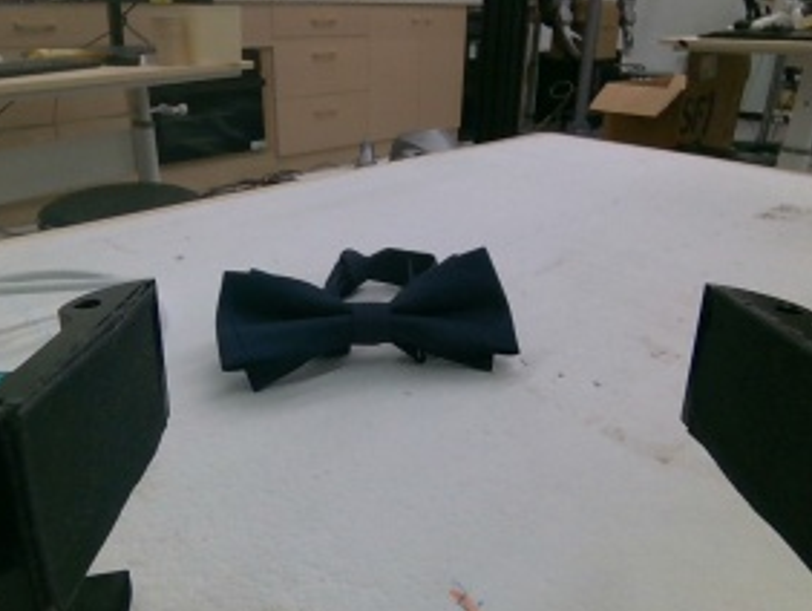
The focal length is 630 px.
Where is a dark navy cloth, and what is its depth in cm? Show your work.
Location: (289, 321)
Opposite edges: (216, 329), (506, 301)
Span in the image = √((506 − 216)² + (329 − 301)²) = 291 px
Physical span ≈ 11.9 cm
Distance = focal length × physical span / span in the image = 630 × 11.9 / 291 = 25.8 cm
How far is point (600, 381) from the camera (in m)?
0.247
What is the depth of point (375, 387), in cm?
24.4
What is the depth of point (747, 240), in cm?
40.1
